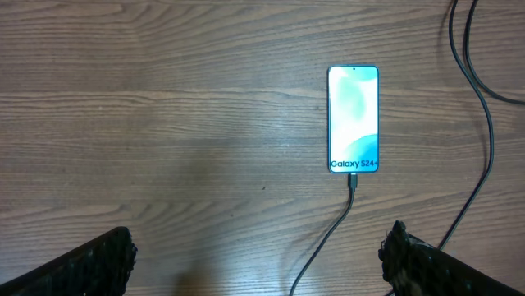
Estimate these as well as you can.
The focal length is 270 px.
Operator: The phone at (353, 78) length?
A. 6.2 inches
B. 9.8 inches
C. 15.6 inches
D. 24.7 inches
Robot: A
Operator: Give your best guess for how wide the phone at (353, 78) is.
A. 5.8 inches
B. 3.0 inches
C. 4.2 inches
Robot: B
